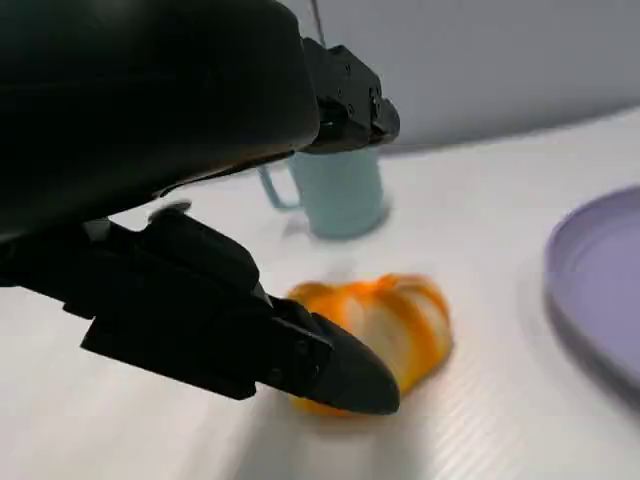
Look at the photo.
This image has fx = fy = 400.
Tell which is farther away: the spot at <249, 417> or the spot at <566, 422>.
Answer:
The spot at <249, 417>.
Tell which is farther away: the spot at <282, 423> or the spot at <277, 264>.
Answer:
The spot at <277, 264>.
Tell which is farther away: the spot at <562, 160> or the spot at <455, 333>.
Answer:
The spot at <562, 160>.
